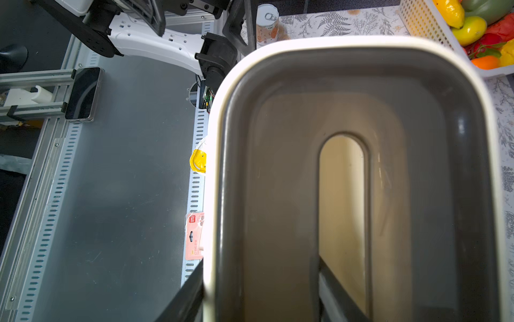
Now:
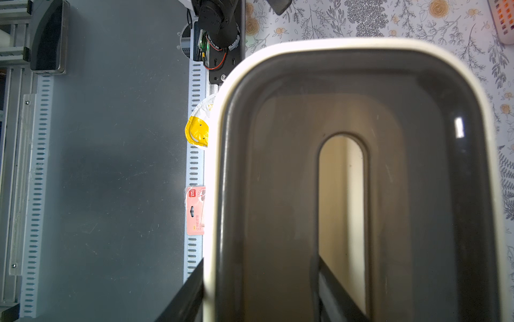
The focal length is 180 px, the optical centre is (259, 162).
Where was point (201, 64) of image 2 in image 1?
[204, 111]
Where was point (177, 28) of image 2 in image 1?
[187, 85]
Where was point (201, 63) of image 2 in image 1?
[204, 110]
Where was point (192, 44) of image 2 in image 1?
[198, 97]
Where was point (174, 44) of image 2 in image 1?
[183, 97]
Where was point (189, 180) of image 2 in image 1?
[190, 207]
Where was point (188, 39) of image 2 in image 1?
[195, 92]
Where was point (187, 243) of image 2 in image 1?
[185, 269]
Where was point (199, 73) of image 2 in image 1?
[203, 118]
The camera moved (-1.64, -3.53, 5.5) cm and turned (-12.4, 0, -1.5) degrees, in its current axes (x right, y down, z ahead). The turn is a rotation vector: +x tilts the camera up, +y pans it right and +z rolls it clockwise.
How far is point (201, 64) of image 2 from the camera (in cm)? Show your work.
Same point in image 1: (204, 111)
Lens distortion: small, but non-square pixels can throw off triangulation
Estimated depth ≈ 41.0 cm
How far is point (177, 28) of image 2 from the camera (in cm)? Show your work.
Same point in image 1: (187, 85)
Lens distortion: small, but non-square pixels can throw off triangulation
Estimated depth ≈ 41.9 cm
